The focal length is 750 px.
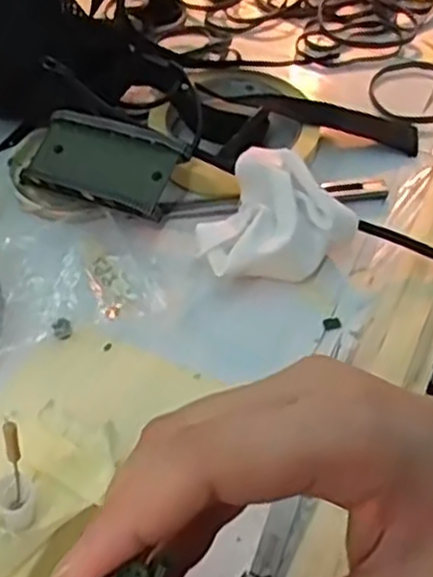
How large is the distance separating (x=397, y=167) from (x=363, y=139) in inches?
1.01

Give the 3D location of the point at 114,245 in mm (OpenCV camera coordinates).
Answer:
(-53, -23, 390)

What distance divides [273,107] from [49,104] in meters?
0.14

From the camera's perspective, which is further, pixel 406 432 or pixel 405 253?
pixel 405 253

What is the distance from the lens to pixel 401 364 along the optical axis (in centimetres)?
34.7

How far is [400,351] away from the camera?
352 millimetres

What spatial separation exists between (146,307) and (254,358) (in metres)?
0.06

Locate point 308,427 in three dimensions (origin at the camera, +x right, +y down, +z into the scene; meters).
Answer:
(0.022, 0.033, 0.183)

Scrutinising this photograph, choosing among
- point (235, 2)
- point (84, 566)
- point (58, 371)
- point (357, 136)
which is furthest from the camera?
point (235, 2)

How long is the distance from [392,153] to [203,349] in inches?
7.03

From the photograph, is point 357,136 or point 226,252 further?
point 357,136

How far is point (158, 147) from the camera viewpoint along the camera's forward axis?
0.39m

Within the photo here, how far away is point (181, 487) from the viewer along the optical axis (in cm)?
17.5

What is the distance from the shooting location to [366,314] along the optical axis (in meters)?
0.37

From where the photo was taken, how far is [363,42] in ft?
1.71

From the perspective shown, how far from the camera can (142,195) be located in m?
0.39

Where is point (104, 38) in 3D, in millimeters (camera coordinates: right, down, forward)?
(-68, -152, 447)

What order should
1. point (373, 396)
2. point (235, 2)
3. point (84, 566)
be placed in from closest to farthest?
1. point (84, 566)
2. point (373, 396)
3. point (235, 2)

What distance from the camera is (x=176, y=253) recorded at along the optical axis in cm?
39.4

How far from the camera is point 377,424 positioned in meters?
0.18

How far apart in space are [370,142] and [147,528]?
0.32 meters

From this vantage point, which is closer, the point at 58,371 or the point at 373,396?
the point at 373,396

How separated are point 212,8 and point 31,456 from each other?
38.6 centimetres
